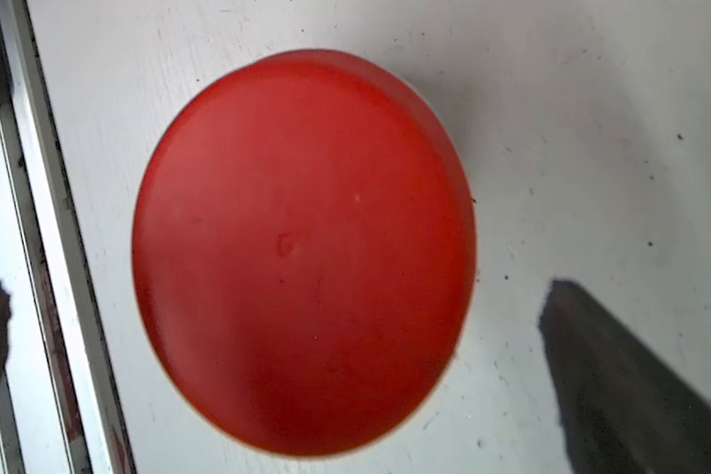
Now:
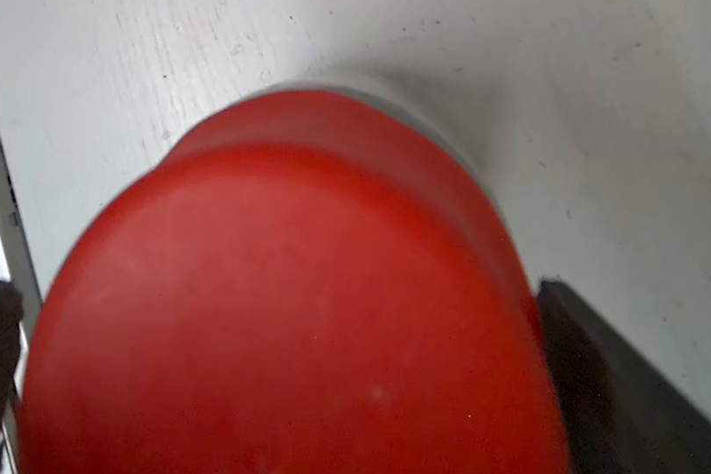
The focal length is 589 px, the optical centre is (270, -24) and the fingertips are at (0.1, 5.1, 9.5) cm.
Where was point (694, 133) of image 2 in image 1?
[631, 123]
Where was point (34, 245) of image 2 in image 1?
[84, 223]
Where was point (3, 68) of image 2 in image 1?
[61, 76]
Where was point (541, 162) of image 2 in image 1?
[508, 147]
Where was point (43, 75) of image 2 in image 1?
[95, 79]
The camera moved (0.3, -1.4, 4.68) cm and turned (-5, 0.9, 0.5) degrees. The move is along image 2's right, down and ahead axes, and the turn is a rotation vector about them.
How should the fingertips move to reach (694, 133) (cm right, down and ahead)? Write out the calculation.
Same point in image 1: (631, 123)
Lens distortion: small
Without the rotation = (631, 123) rotated by (5, -0.9, -0.5) degrees = (613, 65)
Shift in x = 613 − 694 = -81 px
Pixels from centre = 613 − 270 = 343 px
Depth = (focal length × move right − pixels from centre × move ahead) / shift = (589 × 0.3 − 343 × 4.68) / (-81) = (176.7 − 1605.24) / (-81) = -1428.54 / (-81) = 17.6 cm
Right of the camera ≈ 12.7 cm
Down from the camera ≈ 4.4 cm
From the fingertips = (right, down, depth) − fingertips = (12.7, 4.4, 17.6) − (0.1, 5.1, 9.5) = (12.6, -0.7, 8.1) cm
If I closed now, would that point be between the fingertips? no
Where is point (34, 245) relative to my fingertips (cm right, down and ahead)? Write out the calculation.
Same point in image 1: (84, 223)
Lens distortion: small
Without the rotation = (84, 223) rotated by (5, -0.9, -0.5) degrees = (82, 167)
Shift in y = 167 − 245 = -78 px
Pixels from centre = 167 − (-24) = 191 px
Depth = (focal length × move down − pixels from centre × move ahead) / shift = (589 × (-1.4) − 191 × 4.68) / (-78) = (-824.6 − 893.88) / (-78) = -1718.48 / (-78) = 22.0 cm
Right of the camera ≈ -8.9 cm
Down from the camera ≈ 9.4 cm
From the fingertips = (right, down, depth) − fingertips = (-8.9, 9.4, 22.0) − (0.1, 5.1, 9.5) = (-9.0, 4.3, 12.5) cm
If I closed now, would that point be between the fingertips? no
